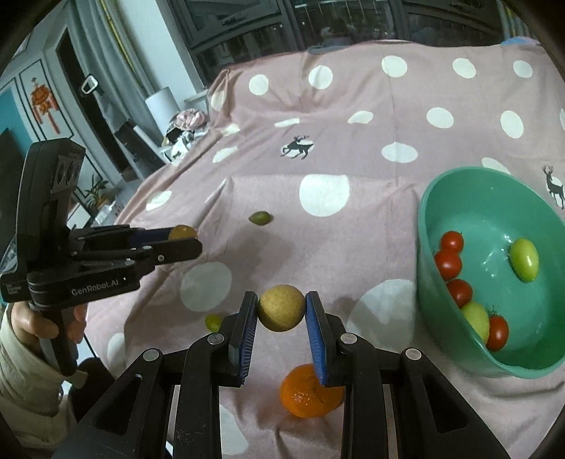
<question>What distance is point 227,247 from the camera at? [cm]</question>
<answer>28.3 cm</answer>
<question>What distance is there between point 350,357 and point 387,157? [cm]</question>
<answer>34.6 cm</answer>
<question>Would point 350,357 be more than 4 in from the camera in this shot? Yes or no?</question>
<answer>no</answer>
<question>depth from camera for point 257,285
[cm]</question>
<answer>23.3 cm</answer>
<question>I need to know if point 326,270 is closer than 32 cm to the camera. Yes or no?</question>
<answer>yes</answer>
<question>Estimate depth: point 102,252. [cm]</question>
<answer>11.2 cm</answer>
